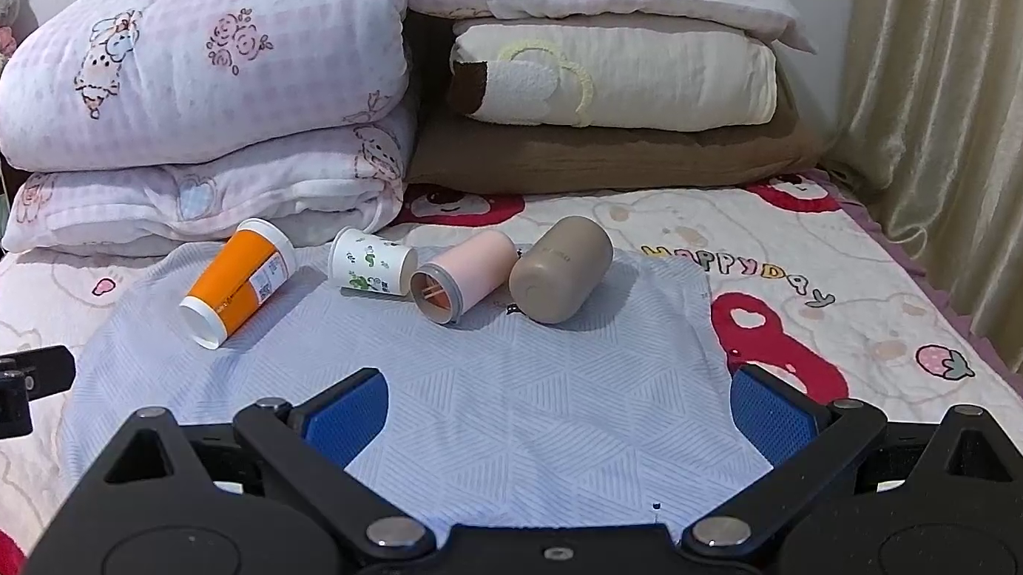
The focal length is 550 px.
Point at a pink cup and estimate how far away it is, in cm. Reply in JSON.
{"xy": [464, 276], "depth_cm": 52.2}
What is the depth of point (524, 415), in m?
0.45
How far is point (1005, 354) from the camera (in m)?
0.69
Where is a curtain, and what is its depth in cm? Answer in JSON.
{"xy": [1003, 104], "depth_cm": 72.4}
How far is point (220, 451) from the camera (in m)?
0.08
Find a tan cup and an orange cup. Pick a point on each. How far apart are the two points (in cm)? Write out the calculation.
Tan cup: pixel (561, 268), depth ≈ 51.3 cm
Orange cup: pixel (237, 281), depth ≈ 48.4 cm
Gap across the image ≈ 32.2 cm
Depth gap = 51.3 - 48.4 = 2.9 cm
Total distance = sqrt(gap across the image^2 + depth gap^2) = sqrt(32.2^2 + 2.9^2) = 32.3 cm
